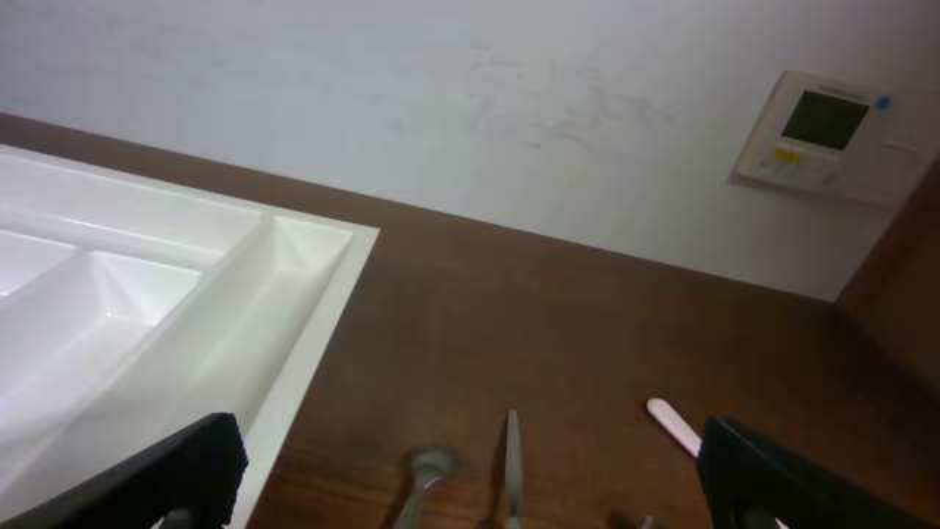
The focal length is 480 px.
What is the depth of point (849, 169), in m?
0.58
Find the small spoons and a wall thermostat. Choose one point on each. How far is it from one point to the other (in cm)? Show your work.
Small spoons: at (423, 478), depth ≈ 28.2 cm
Wall thermostat: at (815, 132), depth ≈ 55.6 cm
Difference across the image ≈ 52.0 cm
Depth difference = 55.6 - 28.2 = 27.4 cm
Straight-line distance = √(difference across the image² + depth difference²) = √(52.0² + 27.4²) = 58.8 cm
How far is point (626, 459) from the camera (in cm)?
33.1
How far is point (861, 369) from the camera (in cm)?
51.7
